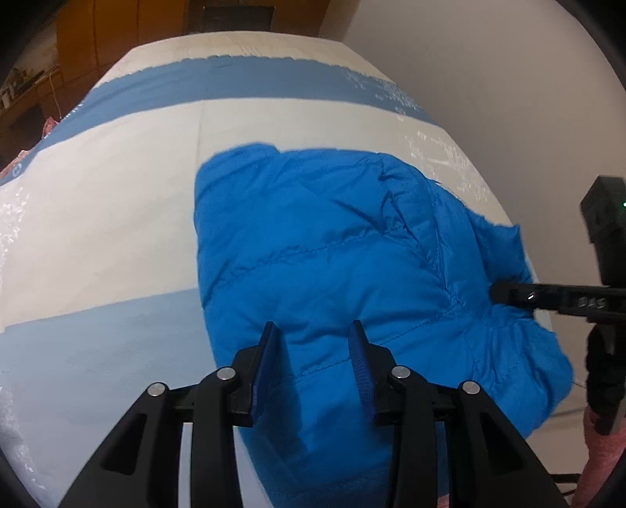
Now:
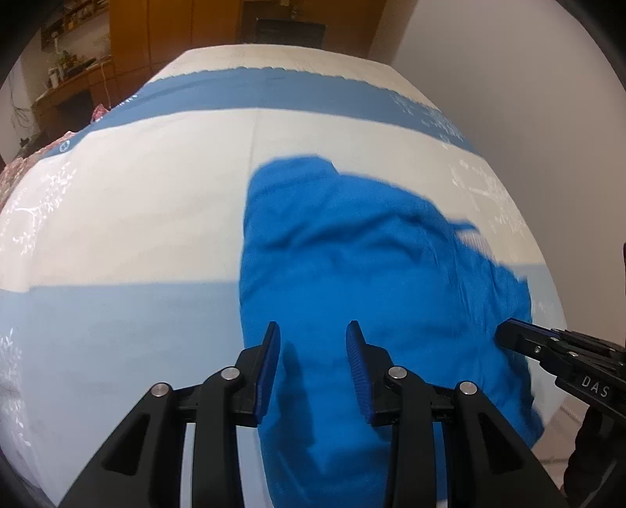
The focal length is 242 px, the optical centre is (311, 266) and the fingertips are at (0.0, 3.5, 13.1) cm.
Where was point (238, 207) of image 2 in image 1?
[189, 209]
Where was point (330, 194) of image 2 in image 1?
[276, 180]
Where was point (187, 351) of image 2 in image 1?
[160, 368]
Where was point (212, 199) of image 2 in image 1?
[162, 204]
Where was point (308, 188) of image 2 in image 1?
[253, 178]
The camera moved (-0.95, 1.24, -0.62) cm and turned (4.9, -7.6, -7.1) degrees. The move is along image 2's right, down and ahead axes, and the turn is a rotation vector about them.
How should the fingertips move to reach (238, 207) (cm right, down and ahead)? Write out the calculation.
In image 1: (189, 209)
Lens distortion: too large to triangulate
Depth by eye ≈ 25.8 cm
Right of the camera ≈ -8.2 cm
Down from the camera ≈ -6.7 cm
From the fingertips = (right, down, depth) - fingertips = (-8.2, -6.7, 25.8) - (0.0, 3.5, 13.1) = (-8.2, -10.2, 12.7) cm
Between the fingers? no
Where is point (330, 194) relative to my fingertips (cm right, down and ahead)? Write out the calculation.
In image 1: (276, 180)
Lens distortion: small
Corrected for the turn = (276, 180) rotated by (-4.9, 7.6, 7.1) degrees = (318, 202)
Shift in x = 318 - 330 = -12 px
Pixels from centre = 318 - 311 = 7 px
Depth = (focal length · move right - pixels from centre · move ahead) / shift = (242 · (-0.95) - 7 · (-0.62)) / (-12) = (-229.9 - (-4.34)) / (-12) = -225.56 / (-12) = 18.8 cm
Right of the camera ≈ 1.5 cm
Down from the camera ≈ -5.9 cm
From the fingertips = (right, down, depth) - fingertips = (1.5, -5.9, 18.8) - (0.0, 3.5, 13.1) = (1.5, -9.4, 5.7) cm
Between the fingers? no
